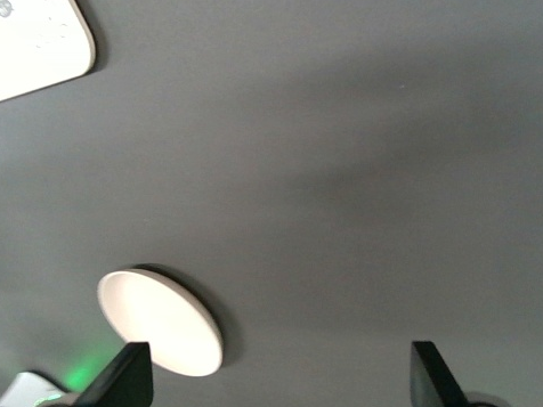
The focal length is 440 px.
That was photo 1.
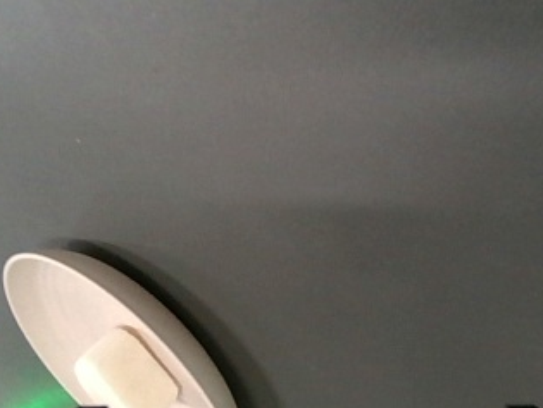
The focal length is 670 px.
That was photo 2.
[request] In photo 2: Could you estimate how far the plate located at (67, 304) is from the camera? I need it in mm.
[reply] I'd say 460 millimeters.
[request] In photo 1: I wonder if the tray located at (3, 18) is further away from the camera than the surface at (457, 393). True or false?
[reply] True.
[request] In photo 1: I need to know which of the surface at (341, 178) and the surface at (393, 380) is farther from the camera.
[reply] I think the surface at (393, 380).
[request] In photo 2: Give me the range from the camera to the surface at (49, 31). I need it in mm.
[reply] It's about 306 millimeters away.
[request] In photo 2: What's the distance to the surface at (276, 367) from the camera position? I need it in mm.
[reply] The camera is 358 millimeters from the surface at (276, 367).
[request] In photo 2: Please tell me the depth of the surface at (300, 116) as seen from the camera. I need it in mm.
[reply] About 240 millimeters from the camera.
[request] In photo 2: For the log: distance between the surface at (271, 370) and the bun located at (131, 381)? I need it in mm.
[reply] Around 104 millimeters, point to point.
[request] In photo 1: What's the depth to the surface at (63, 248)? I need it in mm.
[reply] 669 millimeters.
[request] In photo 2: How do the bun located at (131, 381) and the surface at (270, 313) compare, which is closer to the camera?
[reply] That would be the surface at (270, 313).
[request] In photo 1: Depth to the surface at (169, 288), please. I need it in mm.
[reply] 565 millimeters.
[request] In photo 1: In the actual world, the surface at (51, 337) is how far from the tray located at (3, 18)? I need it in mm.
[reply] Just about 633 millimeters.
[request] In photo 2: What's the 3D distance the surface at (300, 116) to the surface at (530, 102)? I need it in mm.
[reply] My estimate is 86 millimeters.
